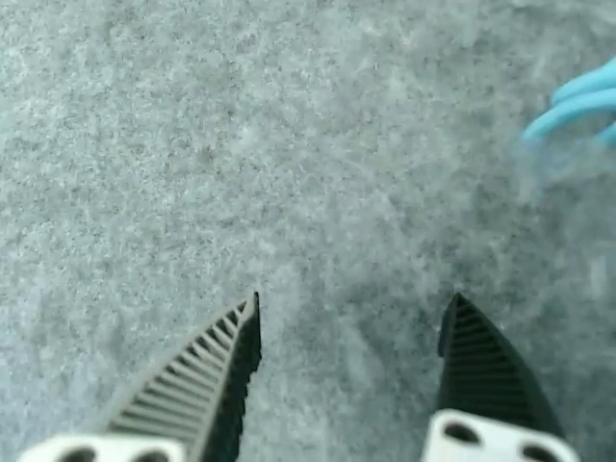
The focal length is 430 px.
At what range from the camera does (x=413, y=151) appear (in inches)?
6.00

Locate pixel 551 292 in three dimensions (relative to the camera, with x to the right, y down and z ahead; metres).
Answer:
(0.074, 0.018, 0.132)

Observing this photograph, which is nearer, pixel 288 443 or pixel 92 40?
pixel 288 443

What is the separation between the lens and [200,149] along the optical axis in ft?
0.58

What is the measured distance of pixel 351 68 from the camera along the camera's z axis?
166 millimetres

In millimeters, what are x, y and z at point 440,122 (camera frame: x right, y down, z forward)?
(47, -38, 152)

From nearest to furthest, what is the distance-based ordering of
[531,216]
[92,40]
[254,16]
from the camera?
[531,216] → [254,16] → [92,40]

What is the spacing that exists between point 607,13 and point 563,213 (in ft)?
0.24

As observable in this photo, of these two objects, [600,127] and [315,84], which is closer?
[600,127]

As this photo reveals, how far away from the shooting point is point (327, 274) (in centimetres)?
15.0

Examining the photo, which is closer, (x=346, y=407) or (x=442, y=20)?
(x=346, y=407)

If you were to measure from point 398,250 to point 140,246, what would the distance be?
10.1cm

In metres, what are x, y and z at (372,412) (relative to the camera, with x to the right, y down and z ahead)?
(0.021, 0.057, 0.137)

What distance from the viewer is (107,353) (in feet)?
0.54

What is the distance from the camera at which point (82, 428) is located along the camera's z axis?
0.530ft

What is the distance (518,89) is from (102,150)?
6.53 inches

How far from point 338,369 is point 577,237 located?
8.5 cm

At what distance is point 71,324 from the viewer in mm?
173

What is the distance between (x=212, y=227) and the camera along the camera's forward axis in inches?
6.56

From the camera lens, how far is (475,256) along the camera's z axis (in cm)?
13.9

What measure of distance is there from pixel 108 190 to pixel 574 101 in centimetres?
17.3

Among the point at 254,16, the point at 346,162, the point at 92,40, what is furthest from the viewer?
the point at 92,40

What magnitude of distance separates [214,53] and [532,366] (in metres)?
0.17
